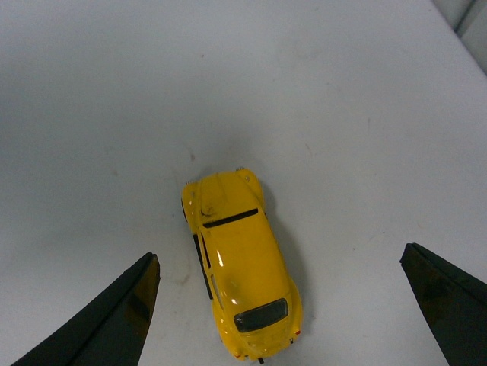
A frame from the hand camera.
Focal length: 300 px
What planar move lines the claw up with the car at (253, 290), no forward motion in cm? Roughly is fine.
Left 0 cm, down 5 cm

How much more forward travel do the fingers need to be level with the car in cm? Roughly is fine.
Around 3 cm

